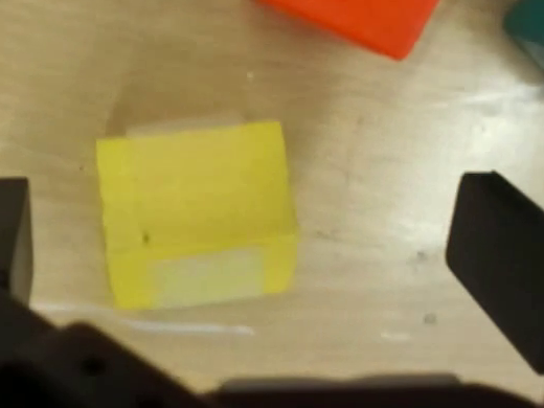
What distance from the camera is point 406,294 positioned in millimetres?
220

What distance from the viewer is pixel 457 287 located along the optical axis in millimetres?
222

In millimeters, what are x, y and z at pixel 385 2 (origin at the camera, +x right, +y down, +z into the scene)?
(23, -42, 164)

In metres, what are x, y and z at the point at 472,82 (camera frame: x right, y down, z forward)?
(0.049, -0.031, 0.202)

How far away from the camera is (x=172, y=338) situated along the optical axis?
0.21 metres

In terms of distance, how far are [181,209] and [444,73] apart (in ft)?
0.27

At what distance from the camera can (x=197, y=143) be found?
0.531 ft

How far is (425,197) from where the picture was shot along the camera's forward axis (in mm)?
211

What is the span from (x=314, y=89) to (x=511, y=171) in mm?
56

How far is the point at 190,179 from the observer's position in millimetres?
159

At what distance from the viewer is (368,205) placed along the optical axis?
209 mm

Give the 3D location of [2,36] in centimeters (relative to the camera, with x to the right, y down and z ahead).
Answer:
(-6.5, -4.1, 17.7)

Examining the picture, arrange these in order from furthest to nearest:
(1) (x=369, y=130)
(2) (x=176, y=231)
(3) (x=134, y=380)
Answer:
(1) (x=369, y=130), (2) (x=176, y=231), (3) (x=134, y=380)

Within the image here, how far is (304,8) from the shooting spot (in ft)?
0.53

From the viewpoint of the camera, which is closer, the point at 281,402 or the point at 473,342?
the point at 281,402

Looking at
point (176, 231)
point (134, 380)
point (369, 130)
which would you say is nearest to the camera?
point (134, 380)

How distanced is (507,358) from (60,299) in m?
0.12

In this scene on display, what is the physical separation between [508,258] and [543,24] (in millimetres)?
59

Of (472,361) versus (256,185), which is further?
(472,361)

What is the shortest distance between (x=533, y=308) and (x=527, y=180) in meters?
0.07

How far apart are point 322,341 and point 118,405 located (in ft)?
0.47

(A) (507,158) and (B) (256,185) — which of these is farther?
(A) (507,158)

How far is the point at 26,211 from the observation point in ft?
0.45
